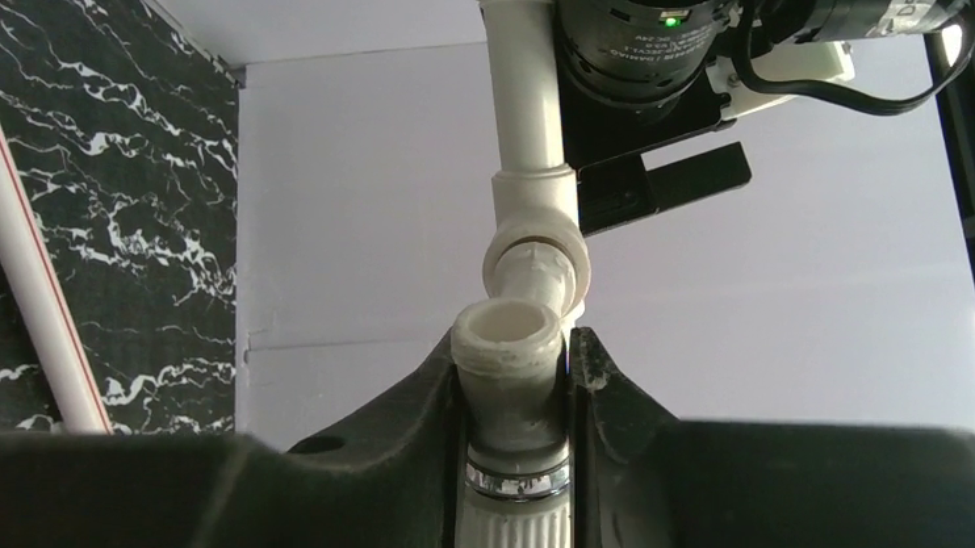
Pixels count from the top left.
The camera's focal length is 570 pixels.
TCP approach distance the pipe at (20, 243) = 7.3 inches
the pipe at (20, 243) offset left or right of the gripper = 14.0 inches left
